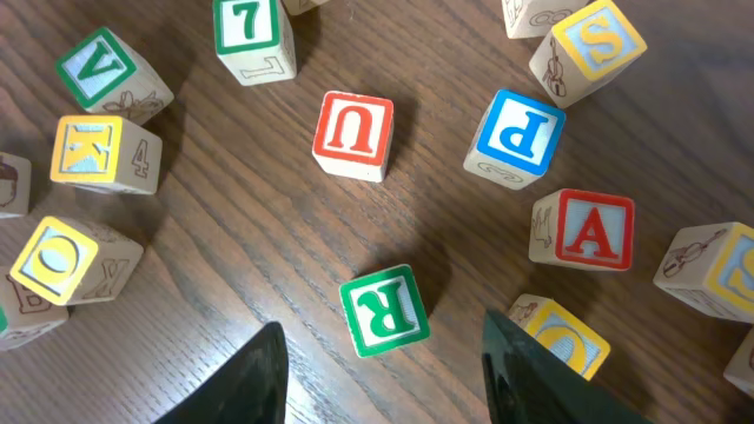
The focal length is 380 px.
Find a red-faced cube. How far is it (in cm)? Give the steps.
Location: (582, 219)
Opposite edges: (579, 267), (586, 192)
Size in the image = √((586 − 579)² + (267 − 192)²) = 75 px
True size ≈ 3.0 cm
Distance from the camera = focal length × true size / size in the image = 380 × 3.0 / 75 = 15.2 cm
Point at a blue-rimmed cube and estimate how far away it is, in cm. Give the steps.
Location: (514, 145)
Opposite edges: (499, 182), (532, 99)
Size in the image = √((532 − 499)² + (182 − 99)²) = 89 px
True size ≈ 3.8 cm
Distance from the camera = focal length × true size / size in the image = 380 × 3.8 / 89 = 16.2 cm
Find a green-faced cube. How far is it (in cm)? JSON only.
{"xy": [116, 86], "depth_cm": 17.0}
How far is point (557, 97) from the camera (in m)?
0.183
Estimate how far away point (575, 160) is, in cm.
18.4
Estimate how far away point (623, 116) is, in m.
0.186
